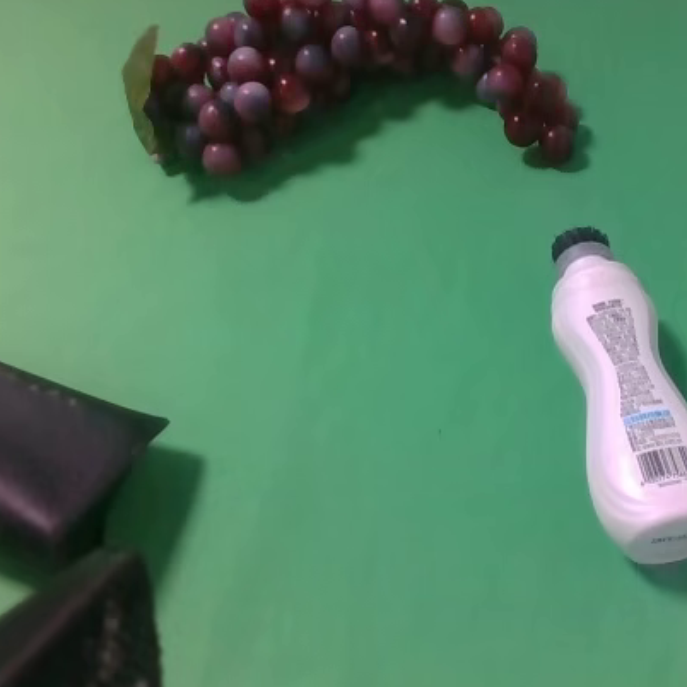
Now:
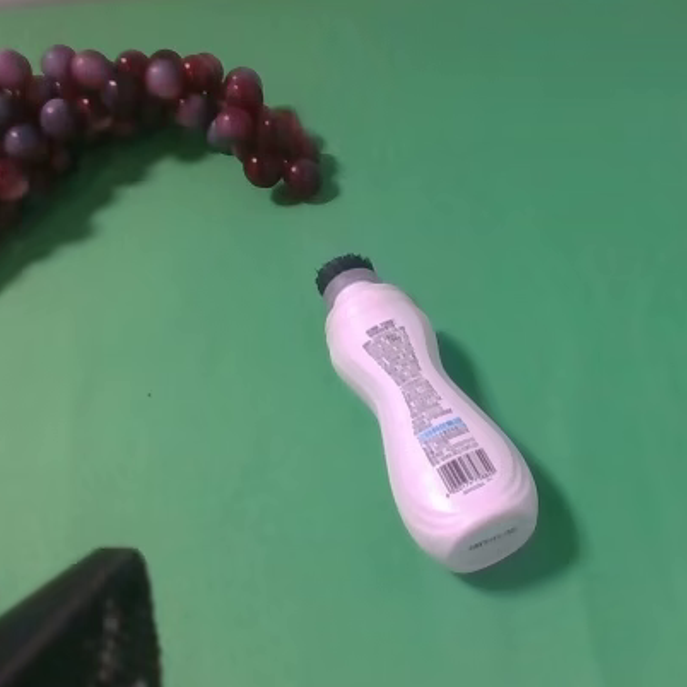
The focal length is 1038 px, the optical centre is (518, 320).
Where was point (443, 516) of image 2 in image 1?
[633, 503]
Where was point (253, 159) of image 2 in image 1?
[515, 118]
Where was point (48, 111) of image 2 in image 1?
[340, 37]
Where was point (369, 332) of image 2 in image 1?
[596, 307]
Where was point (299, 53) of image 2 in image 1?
[577, 22]
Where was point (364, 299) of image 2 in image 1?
[596, 274]
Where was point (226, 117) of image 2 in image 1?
[498, 72]
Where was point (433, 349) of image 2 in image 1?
[653, 337]
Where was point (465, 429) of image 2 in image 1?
[672, 423]
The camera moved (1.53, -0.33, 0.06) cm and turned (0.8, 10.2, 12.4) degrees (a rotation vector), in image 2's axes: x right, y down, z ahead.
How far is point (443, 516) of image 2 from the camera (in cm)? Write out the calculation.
Match in image 1: (633, 503)
Lens distortion: small
Corrected for the turn = (633, 503) rotated by (-0.8, -10.2, -12.4) degrees = (487, 508)
Disparity in x = 487 - 443 = 44 px
Pixels from centre = 487 - 518 = -31 px
Depth = (focal length * move right - pixels from centre * move ahead) / disparity = (1038 * 1.53 - (-31) * 0.06) / 44 = (1588.14 - (-1.86)) / 44 = 1590 / 44 = 36.1 cm
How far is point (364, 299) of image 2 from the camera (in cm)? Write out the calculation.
Match in image 1: (596, 274)
Lens distortion: small
Corrected for the turn = (596, 274) rotated by (-0.8, -10.2, -12.4) degrees = (402, 293)
Disparity in x = 402 - 364 = 38 px
Pixels from centre = 402 - 518 = -116 px
Depth = (focal length * move right - pixels from centre * move ahead) / disparity = (1038 * 1.53 - (-116) * 0.06) / 38 = (1588.14 - (-6.96)) / 38 = 1595.1 / 38 = 42.0 cm
